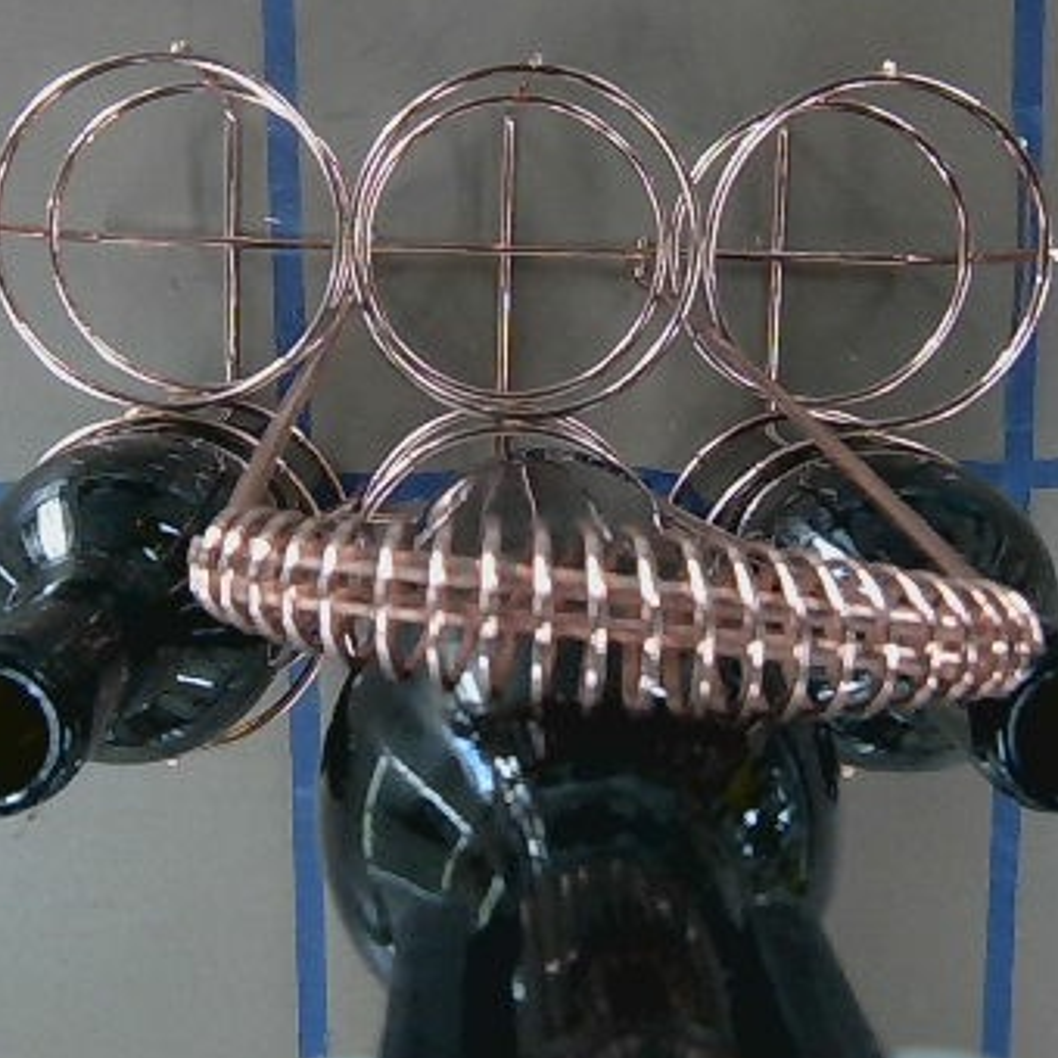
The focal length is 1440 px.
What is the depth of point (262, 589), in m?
0.152
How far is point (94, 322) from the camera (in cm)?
46.2
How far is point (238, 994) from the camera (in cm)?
49.4
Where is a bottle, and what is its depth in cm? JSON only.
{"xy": [88, 661], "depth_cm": 23.4}
